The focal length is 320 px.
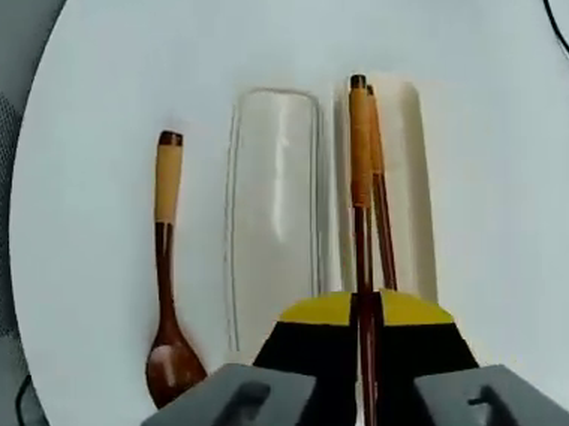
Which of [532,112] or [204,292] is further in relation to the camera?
[532,112]

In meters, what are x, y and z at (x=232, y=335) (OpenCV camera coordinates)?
(-0.034, 0.075, 0.182)

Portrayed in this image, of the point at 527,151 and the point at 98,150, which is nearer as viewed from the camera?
the point at 98,150

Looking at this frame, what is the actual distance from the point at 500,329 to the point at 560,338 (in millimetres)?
95

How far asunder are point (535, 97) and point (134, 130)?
1.159 feet

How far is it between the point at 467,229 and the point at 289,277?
0.132m

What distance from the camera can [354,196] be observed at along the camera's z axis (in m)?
0.128

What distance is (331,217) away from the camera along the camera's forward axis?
0.193 meters

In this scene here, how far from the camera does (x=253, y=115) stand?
19.5 cm

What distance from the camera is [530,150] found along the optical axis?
0.712 ft

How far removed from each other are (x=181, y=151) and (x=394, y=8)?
209 millimetres

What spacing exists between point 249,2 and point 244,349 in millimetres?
242

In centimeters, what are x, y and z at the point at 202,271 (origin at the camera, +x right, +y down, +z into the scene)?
(-5.0, 3.6, 18.5)

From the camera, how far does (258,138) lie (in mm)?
194

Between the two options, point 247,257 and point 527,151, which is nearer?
point 247,257

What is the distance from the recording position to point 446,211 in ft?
0.668

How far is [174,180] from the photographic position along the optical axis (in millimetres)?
183

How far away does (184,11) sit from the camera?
0.198 metres

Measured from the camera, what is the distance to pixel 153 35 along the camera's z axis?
195mm

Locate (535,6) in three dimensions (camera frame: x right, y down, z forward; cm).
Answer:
(31.3, -25.9, 24.4)

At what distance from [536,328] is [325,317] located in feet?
0.782
